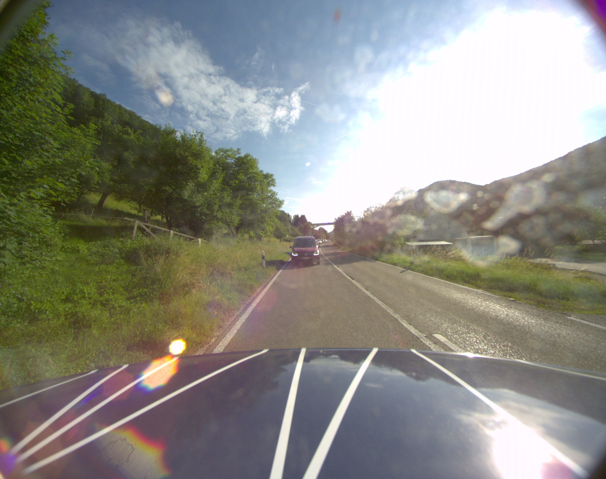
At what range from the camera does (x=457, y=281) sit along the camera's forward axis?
7167 mm

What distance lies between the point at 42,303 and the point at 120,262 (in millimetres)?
3343

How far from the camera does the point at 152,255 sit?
311 inches

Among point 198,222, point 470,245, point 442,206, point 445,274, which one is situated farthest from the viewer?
point 442,206

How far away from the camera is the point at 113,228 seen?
44.7 ft

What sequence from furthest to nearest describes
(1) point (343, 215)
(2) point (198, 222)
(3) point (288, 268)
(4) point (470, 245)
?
(1) point (343, 215) → (4) point (470, 245) → (2) point (198, 222) → (3) point (288, 268)

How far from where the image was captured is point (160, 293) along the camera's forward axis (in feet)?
19.0

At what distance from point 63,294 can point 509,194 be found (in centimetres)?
5156

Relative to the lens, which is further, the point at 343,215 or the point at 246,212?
the point at 343,215

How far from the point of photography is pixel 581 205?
53203mm

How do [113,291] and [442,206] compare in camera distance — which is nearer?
[113,291]

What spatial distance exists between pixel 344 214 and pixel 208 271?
51.2 metres

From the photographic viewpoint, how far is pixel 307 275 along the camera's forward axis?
31.9ft

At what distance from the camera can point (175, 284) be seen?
622 centimetres

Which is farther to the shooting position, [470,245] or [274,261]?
[470,245]

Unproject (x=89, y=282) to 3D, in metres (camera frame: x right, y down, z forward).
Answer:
(-5.98, 1.12, 5.93)

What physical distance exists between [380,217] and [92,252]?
2032cm

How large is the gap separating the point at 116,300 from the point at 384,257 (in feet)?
44.4

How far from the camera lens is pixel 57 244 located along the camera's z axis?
6.44 metres

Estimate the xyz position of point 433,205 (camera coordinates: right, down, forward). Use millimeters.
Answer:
(22048, -6130, 36231)

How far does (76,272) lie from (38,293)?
67.7 inches

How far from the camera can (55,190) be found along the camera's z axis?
366 cm

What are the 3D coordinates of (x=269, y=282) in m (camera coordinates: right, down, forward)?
(-1.44, 1.66, 8.77)
